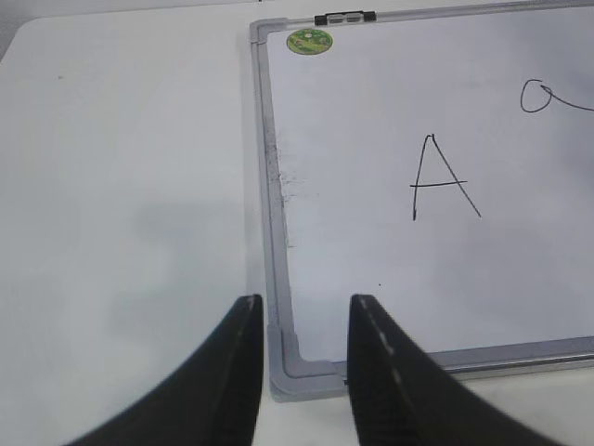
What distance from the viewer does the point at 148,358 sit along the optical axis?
32.1 centimetres

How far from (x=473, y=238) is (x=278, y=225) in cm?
15.8

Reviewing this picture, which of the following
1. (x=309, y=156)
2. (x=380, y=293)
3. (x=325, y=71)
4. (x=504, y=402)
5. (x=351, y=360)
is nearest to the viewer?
(x=351, y=360)

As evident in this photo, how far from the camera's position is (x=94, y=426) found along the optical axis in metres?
0.295

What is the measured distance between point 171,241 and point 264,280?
8.9 centimetres

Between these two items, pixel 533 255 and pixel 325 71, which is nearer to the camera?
pixel 533 255

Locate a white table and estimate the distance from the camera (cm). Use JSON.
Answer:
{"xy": [122, 203], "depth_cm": 41.0}

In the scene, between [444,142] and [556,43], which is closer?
[444,142]

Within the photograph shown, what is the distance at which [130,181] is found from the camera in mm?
426

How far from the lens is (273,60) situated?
0.527 m

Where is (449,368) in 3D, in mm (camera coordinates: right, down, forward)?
(101, 106, 305)

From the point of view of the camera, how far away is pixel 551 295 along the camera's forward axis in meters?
0.336

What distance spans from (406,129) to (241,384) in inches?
15.62

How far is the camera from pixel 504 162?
1.375ft

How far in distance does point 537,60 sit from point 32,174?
0.539 m

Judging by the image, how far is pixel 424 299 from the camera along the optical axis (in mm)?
336

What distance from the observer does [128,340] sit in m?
0.330

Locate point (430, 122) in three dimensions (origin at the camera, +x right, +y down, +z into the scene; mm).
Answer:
(132, -85, 455)
